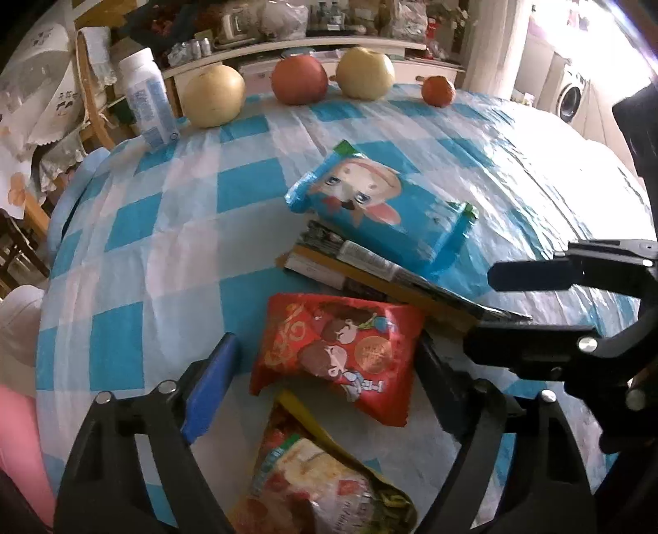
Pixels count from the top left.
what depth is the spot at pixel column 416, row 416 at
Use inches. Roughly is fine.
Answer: approximately 4 inches
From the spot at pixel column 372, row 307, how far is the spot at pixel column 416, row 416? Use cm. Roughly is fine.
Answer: approximately 6 centimetres
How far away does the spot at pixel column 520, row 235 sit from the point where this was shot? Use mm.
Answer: approximately 157 millimetres
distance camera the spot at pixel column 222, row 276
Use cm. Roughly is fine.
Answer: approximately 14 centimetres
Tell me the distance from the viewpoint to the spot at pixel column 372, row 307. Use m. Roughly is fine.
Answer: approximately 0.10 metres
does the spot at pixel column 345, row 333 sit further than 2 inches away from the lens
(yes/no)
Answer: yes
